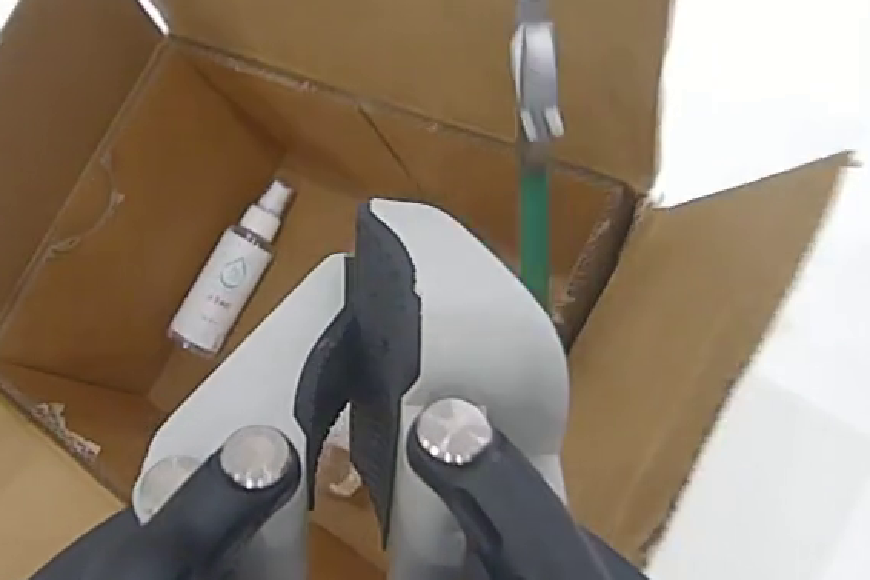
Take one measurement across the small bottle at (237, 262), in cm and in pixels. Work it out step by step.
True size ≈ 13.8 cm
Opposite edges: (188, 349), (285, 181)
Size in the image = sqrt((285 - 188)^2 + (349 - 181)^2) = 194 px
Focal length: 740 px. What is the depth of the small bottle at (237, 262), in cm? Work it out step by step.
Depth = focal length * true size / size in the image = 740 * 13.8 / 194 = 52.6 cm
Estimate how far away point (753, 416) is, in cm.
40.3
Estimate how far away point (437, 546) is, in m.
0.087
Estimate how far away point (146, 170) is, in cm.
46.5
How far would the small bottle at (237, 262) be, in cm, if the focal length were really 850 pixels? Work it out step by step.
Depth = focal length * true size / size in the image = 850 * 13.8 / 194 = 60.5 cm
